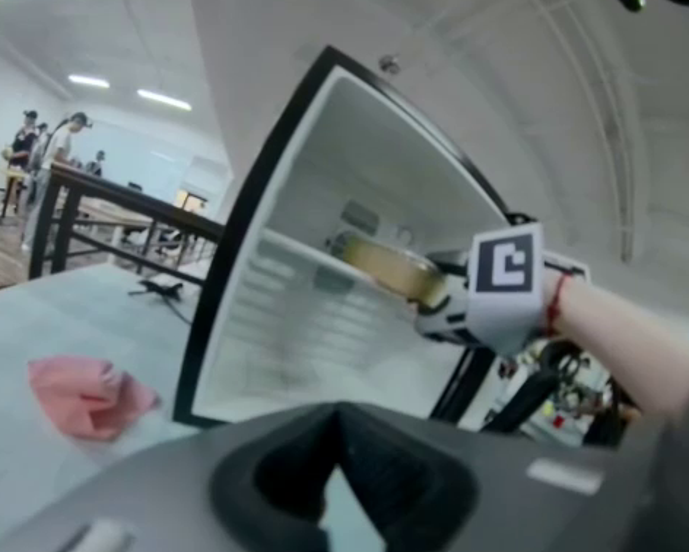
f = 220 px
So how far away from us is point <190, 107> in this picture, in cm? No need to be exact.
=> Roughly 286 cm from the viewpoint.
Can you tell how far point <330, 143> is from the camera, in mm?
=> It's 319 mm away.
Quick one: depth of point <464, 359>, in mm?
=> The camera is 339 mm from point <464, 359>.
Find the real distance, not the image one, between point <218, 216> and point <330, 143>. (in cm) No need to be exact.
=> Best guess: 428 cm.
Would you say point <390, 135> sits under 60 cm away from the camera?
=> Yep.
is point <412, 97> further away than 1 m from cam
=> Yep.
